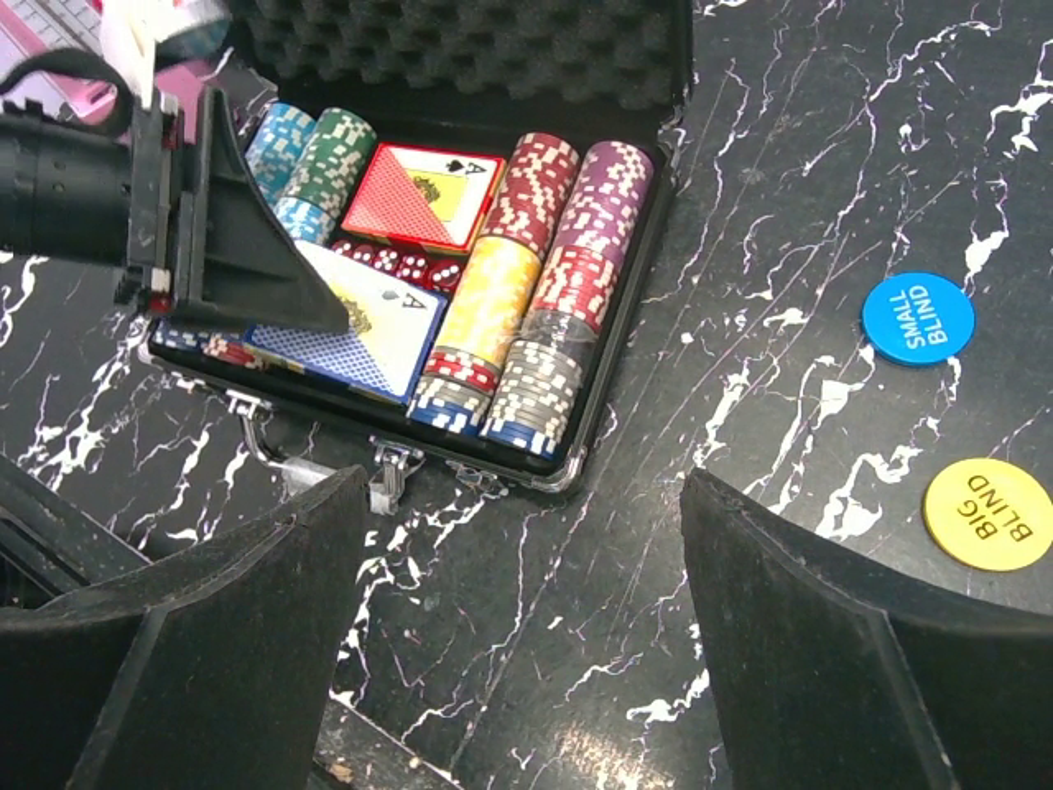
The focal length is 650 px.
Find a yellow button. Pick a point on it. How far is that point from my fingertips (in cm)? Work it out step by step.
Where the fingertips would meet: at (520, 487), depth ~ 14.9 cm
Yellow button: at (989, 511), depth ~ 28.6 cm
Forward = object depth - fingertip depth = 28.6 - 14.9 = 13.7 cm
Right of the fingertips ~ 20.9 cm
Down from the fingertips ~ 2.9 cm
Total distance = sqrt(forward**2 + right**2 + down**2) = sqrt(13.7**2 + 20.9**2 + 2.9**2) = 25.2 cm
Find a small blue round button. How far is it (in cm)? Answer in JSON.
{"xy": [918, 320], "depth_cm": 32.0}
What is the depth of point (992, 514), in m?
0.286
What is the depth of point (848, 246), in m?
0.348
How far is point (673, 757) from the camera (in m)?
0.292
